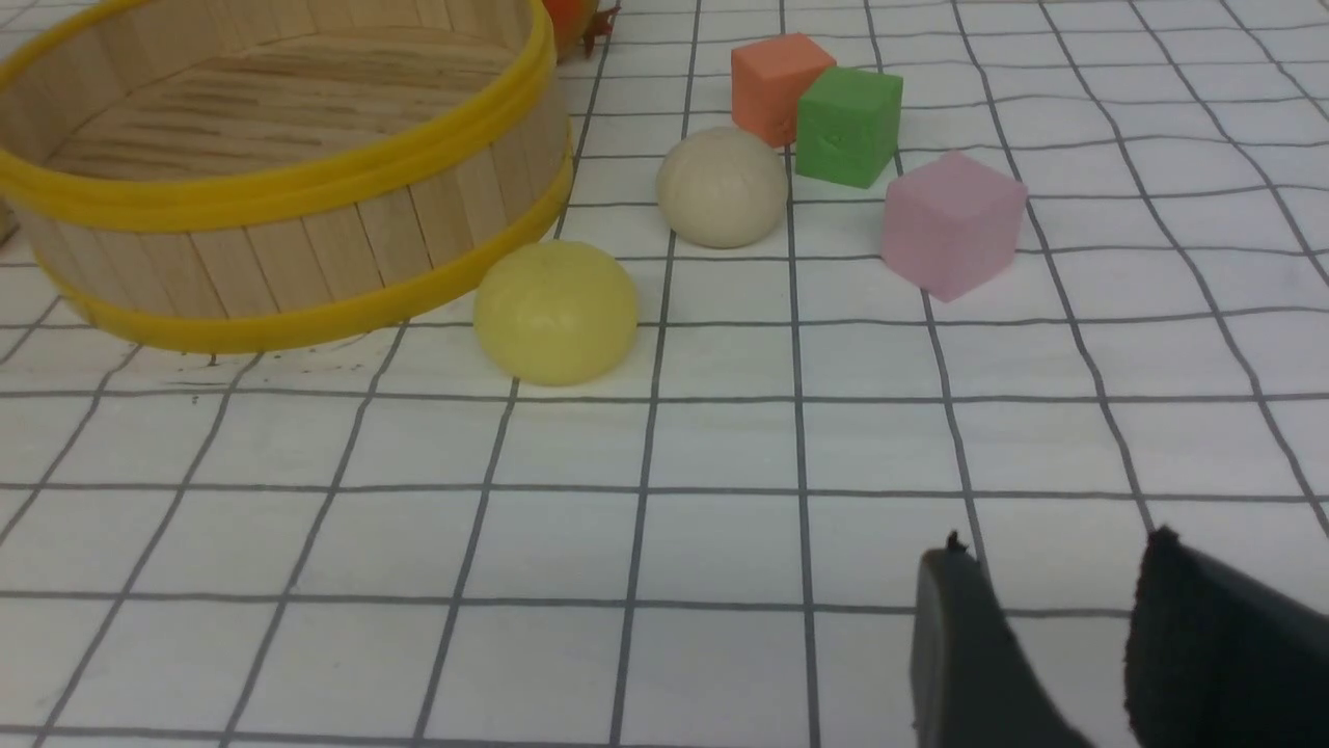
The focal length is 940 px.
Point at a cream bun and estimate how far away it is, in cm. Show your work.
Location: (723, 187)
Edge pixels: (656, 187), (787, 187)
Apparent size = 787 − 656 = 131 px
Actual size ≈ 5.1 cm
Distance from the camera = focal length × actual size ÷ apparent size = 940 × 5.1 ÷ 131 = 36.6 cm
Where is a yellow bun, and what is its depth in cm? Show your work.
Location: (555, 312)
Edge pixels: (473, 313), (639, 313)
Apparent size = 639 − 473 = 166 px
Actual size ≈ 5.6 cm
Distance from the camera = focal length × actual size ÷ apparent size = 940 × 5.6 ÷ 166 = 31.7 cm
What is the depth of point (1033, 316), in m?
0.329
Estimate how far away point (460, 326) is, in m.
0.349
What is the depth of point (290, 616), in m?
0.263
